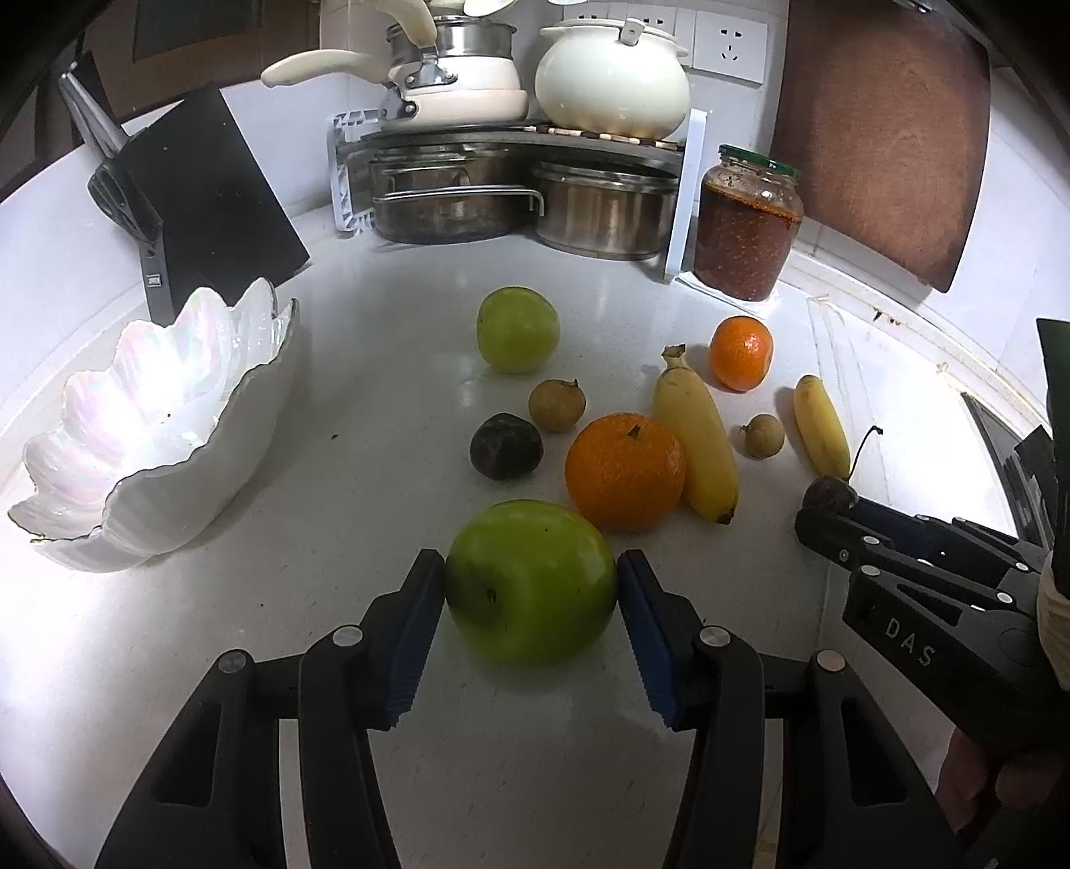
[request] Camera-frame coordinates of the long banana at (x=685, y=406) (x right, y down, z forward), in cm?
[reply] (7.3, -2.3, 18.3)
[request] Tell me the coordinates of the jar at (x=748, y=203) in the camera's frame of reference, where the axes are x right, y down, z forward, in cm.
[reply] (18.7, -21.5, 26.7)
